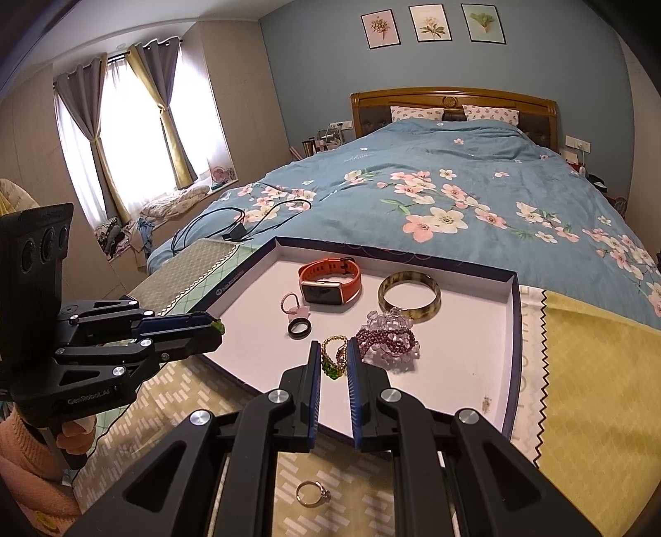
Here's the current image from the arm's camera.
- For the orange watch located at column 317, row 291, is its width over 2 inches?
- Yes.
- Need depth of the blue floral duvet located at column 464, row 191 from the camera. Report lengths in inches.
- 25.1 inches.
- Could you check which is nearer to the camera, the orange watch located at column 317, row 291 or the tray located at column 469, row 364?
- The tray.
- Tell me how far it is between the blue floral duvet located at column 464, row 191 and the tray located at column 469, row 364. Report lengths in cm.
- 64.4 centimetres.
